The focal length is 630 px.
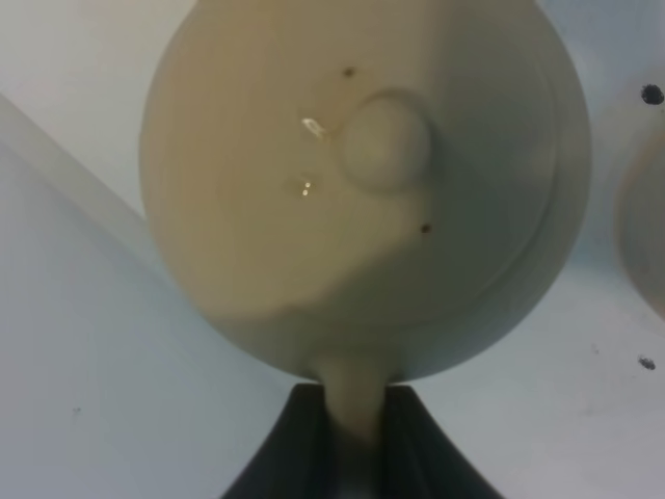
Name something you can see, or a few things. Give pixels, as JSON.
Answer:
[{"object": "teapot", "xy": [311, 209]}]

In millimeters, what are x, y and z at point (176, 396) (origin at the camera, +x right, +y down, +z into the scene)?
(-97, 93, 395)

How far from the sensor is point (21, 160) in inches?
15.57

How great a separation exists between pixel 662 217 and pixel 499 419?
17.9 cm

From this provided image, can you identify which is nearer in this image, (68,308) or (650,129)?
(650,129)

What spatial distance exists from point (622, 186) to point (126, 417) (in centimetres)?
31.0

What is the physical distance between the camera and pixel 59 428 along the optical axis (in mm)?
388

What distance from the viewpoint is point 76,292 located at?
15.08 inches

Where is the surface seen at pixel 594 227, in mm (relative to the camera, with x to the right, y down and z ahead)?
(97, -7, 235)

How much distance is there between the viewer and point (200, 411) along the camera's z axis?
0.398 m

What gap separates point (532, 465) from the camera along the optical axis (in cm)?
36.9

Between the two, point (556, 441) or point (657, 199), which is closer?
point (657, 199)

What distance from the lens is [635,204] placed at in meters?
0.219

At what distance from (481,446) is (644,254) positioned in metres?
0.193

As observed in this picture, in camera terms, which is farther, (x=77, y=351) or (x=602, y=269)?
(x=77, y=351)

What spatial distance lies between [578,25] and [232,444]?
0.316 meters

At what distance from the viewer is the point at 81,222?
1.289 ft

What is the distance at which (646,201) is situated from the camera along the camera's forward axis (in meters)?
0.216
